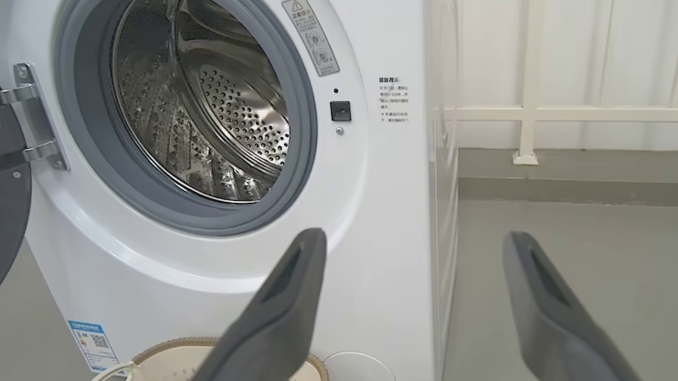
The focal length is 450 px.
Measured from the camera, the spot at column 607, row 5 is 107 cm away.
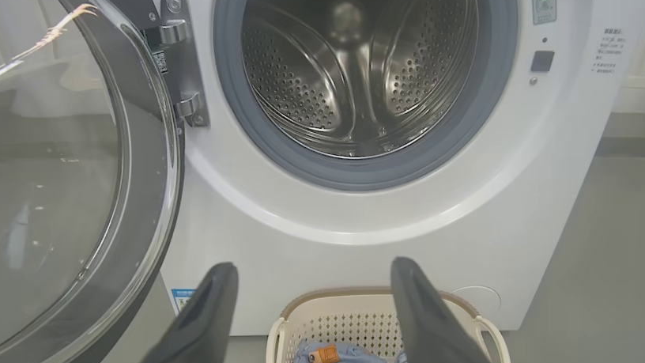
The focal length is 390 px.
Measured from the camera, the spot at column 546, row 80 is 43 cm away.
